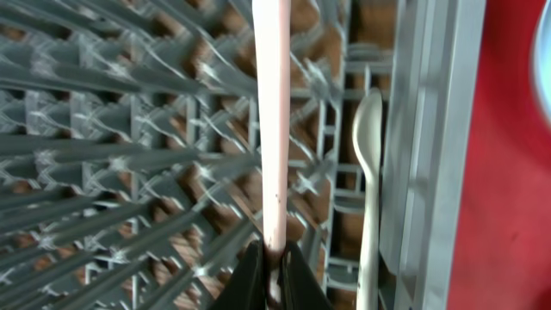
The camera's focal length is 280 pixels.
Please verify whether the lens is less than 50 cm from the spot at (196,40).
(A) Yes (B) No
-> (A)
Could you figure out which of the spot at (365,182) and the spot at (157,95) is farther away?
(A) the spot at (157,95) (B) the spot at (365,182)
-> (A)
Where along the depth axis is the spot at (86,214), counting from the camera?
(A) 25.2 cm (B) 202.6 cm (C) 50.5 cm (D) 101.2 cm
-> (A)
Looking at this photo, what's the depth of the spot at (209,281)?
(A) 10.2 cm (B) 39.0 cm (C) 15.9 cm (D) 24.9 cm
-> (D)
How distant is the spot at (365,182) from the spot at (209,281)?
(A) 34.0 cm (B) 7.8 cm (C) 3.7 cm (D) 16.2 cm
-> (D)
Does the spot at (77,34) lie beyond 10 cm of the camera?
(A) No (B) Yes
-> (B)
Where along the depth axis is the spot at (89,251), counting from the camera?
(A) 17.0 cm (B) 25.7 cm (C) 11.3 cm
-> (B)
